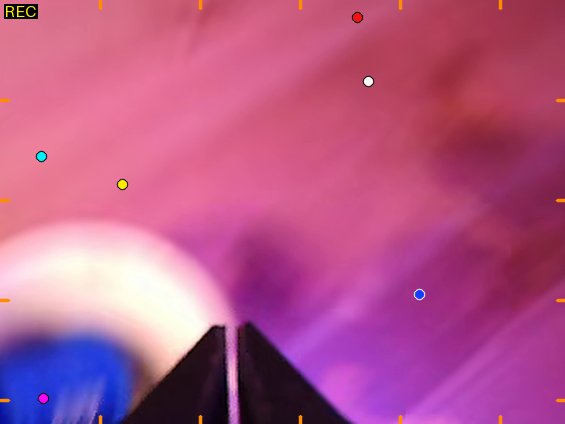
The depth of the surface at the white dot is 348 mm.
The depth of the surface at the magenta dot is 205 mm.
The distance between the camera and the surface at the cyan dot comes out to 298 mm.
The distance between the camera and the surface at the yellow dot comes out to 300 mm.
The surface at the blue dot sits 305 mm from the camera.
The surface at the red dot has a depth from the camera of 365 mm.
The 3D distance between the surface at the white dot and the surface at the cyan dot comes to 153 mm.
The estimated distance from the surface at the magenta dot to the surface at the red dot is 241 mm.
